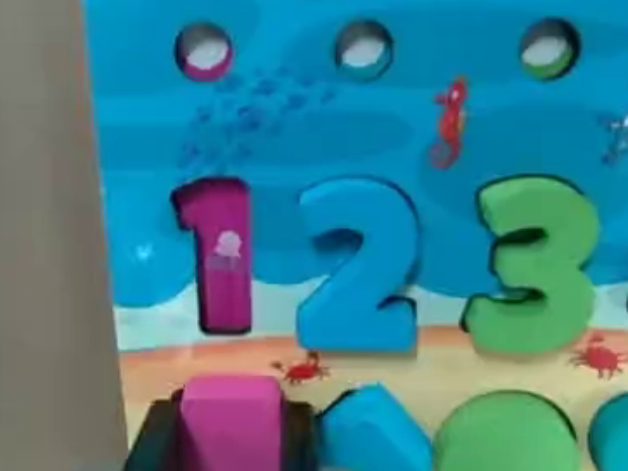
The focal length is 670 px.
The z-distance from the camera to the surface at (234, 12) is 0.119 m.
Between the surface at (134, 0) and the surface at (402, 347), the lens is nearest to the surface at (134, 0).
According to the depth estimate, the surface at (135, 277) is 0.139 m from the camera.
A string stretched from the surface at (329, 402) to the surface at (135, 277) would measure 0.051 m.
